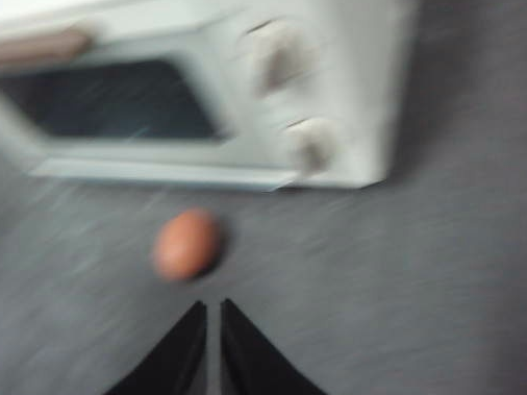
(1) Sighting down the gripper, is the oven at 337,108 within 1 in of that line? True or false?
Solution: False.
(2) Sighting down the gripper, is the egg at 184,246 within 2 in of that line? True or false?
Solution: False.
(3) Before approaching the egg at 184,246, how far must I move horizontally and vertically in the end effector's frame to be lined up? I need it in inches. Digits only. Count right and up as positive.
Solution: (-0.8, -3.5)
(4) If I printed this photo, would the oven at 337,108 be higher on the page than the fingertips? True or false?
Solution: True.
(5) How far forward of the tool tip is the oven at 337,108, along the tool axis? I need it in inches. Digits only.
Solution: 7.1
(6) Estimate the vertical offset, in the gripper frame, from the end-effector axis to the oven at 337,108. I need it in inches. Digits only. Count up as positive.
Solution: 0.9
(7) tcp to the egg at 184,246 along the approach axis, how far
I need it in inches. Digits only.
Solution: 8.5
